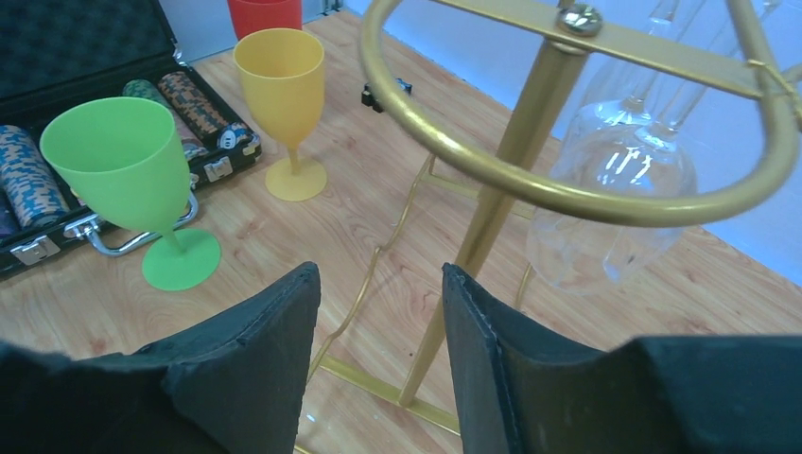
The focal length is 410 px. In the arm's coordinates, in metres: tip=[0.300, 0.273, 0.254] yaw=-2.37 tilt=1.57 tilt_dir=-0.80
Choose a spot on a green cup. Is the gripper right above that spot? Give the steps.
Green cup: pixel (110, 146)
Where the gripper would land: (360, 430)
Offset right in the picture ≈ -0.213 m
Offset up in the picture ≈ 0.170 m
Picture right, in the arm's axes = (cos(yaw), sin(yaw)) = (cos(-2.37), sin(-2.37)) = (-0.717, -0.697)
Picture up, in the arm's axes = (-sin(yaw), cos(yaw)) = (0.697, -0.717)
Move = offset right × picture right + offset up × picture up = -0.213 × (-0.717, -0.697) + 0.170 × (0.697, -0.717) = (0.271, 0.027) m
Goal = tip + move = (0.300, 0.273) + (0.271, 0.027) = (0.571, 0.300) m
Distance to move = √(0.271² + 0.027²) = 0.272 m
Lined up (within 0.02 m)? 0.272 ≥ 0.02, so no
